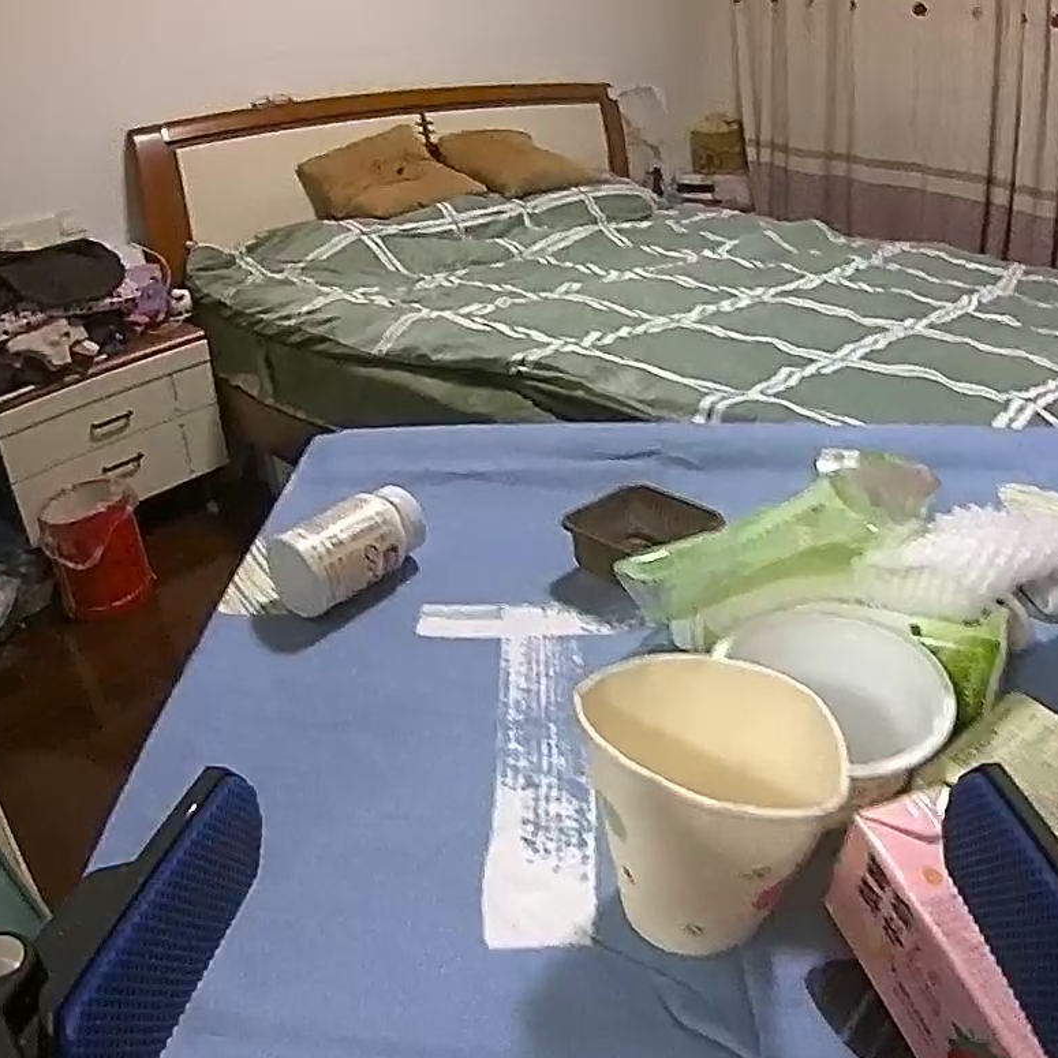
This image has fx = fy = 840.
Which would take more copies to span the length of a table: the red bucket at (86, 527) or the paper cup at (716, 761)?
The paper cup
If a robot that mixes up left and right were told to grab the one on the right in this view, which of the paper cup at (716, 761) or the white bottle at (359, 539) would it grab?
The white bottle
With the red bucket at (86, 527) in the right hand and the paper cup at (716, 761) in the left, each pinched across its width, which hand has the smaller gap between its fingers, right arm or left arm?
Left arm
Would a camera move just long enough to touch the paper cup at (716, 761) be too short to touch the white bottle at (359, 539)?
Yes
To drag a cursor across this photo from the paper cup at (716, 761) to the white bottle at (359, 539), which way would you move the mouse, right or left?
Left
